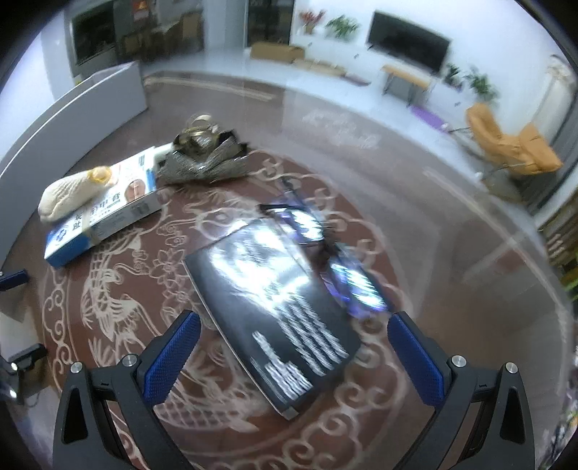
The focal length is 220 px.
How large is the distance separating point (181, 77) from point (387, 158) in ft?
1.687

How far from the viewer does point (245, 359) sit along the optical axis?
3.91 inches

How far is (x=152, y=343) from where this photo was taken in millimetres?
75

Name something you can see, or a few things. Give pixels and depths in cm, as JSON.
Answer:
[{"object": "black box", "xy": [275, 318], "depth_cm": 11.0}]

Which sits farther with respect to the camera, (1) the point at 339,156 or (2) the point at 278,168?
(1) the point at 339,156

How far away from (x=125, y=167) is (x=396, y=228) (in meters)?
0.284

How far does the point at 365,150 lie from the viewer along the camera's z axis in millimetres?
249

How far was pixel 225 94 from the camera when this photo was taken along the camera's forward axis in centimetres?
30.4

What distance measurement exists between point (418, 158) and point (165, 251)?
327mm

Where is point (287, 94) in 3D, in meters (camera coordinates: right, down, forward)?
(-0.011, -0.266, 0.317)

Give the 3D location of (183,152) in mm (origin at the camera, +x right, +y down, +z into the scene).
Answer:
(-99, -87, 170)

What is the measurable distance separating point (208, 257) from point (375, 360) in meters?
0.129

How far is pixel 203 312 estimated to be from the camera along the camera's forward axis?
0.139 m

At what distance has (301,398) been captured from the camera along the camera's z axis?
92 millimetres

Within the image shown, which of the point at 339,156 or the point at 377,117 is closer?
the point at 339,156

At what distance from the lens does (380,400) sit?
120mm

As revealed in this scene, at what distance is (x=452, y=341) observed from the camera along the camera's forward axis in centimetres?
14.4

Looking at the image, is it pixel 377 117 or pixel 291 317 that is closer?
pixel 291 317
